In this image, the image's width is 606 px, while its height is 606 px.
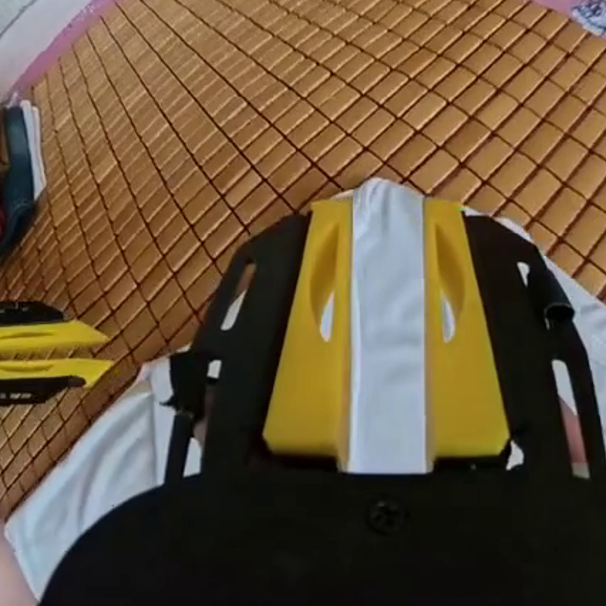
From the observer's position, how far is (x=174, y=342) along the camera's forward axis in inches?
13.40

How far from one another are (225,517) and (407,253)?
22.9cm

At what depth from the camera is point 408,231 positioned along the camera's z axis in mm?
260

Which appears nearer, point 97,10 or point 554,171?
point 554,171

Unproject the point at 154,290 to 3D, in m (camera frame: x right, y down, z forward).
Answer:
(-0.136, -0.007, 0.362)

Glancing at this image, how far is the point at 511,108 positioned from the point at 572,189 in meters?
0.088

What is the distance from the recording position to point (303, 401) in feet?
0.235

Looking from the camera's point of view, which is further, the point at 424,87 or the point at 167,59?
the point at 167,59

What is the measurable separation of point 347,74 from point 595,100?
0.758 ft

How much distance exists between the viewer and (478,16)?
0.292 meters

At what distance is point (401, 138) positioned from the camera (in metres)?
0.296

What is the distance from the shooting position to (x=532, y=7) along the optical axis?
0.271 meters

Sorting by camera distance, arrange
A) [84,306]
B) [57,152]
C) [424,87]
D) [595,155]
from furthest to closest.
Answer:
[57,152] > [84,306] > [424,87] > [595,155]

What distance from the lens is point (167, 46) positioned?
47.2 centimetres

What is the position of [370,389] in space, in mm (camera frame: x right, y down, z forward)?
(43, 58, 262)

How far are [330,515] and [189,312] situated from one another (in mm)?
305

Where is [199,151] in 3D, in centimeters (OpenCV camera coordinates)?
(-10.9, -14.7, 38.2)

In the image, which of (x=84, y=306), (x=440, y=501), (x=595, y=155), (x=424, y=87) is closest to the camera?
(x=440, y=501)

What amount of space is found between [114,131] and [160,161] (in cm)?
12.3

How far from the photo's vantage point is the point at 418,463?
245 mm

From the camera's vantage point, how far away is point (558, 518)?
0.045 m

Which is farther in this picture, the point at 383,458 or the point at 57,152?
the point at 57,152

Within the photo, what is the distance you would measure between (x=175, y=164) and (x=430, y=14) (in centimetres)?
30.9
